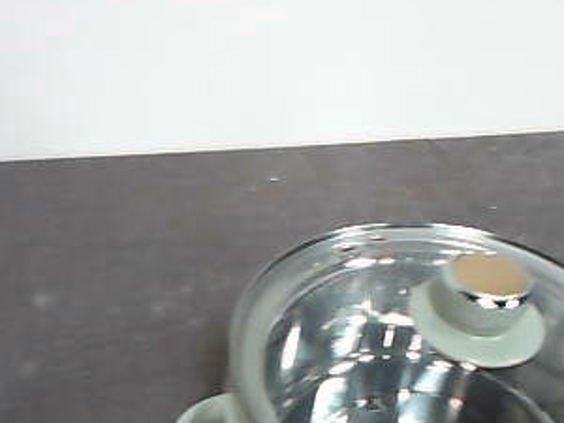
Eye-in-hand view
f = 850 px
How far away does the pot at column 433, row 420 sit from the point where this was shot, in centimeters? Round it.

55 cm

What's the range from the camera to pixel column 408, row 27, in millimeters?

864 mm

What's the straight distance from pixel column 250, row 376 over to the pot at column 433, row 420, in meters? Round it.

0.19 m

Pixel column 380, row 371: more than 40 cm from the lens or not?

yes

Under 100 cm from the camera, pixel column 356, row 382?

yes

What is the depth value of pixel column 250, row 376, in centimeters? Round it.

41 cm

